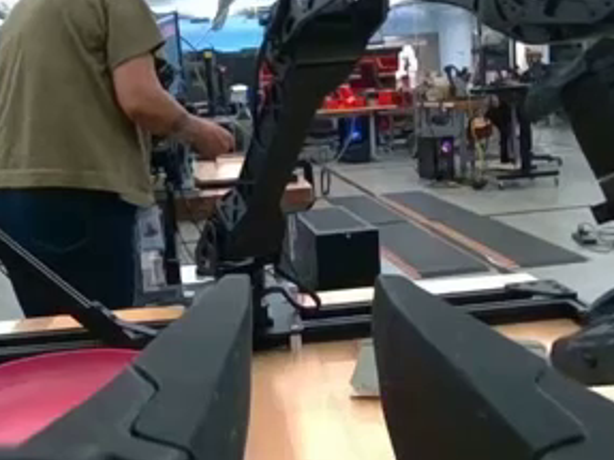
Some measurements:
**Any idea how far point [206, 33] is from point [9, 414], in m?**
5.181 metres

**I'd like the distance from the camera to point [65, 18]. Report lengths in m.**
1.310 metres

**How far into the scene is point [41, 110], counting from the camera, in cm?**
130.8 centimetres

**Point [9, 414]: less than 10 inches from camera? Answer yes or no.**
No

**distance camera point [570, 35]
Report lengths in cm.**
34.2 centimetres

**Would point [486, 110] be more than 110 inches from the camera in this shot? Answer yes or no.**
Yes

